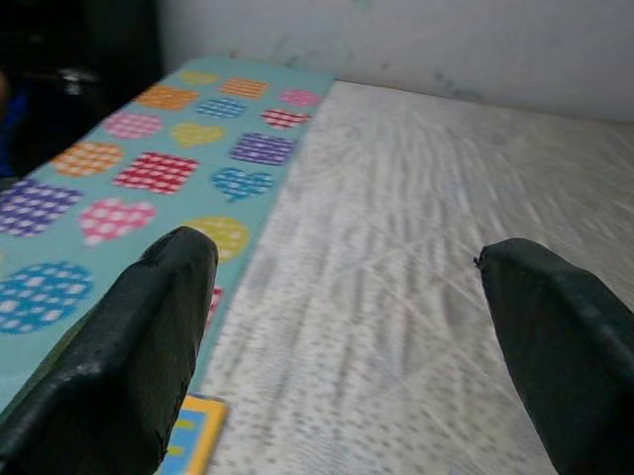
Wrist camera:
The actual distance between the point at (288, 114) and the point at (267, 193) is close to 0.384 m.
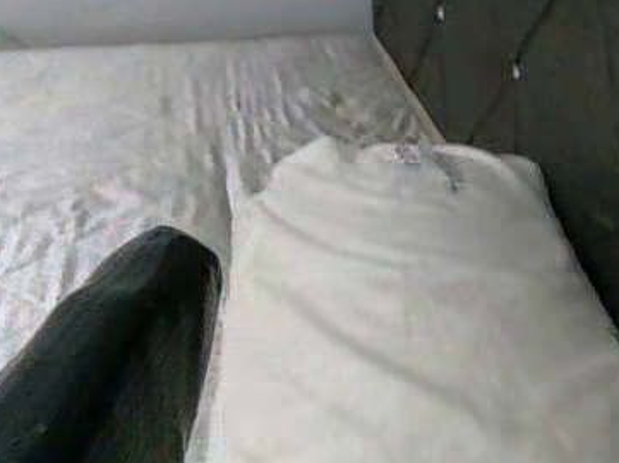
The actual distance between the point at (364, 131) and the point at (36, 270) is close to 0.499 m.
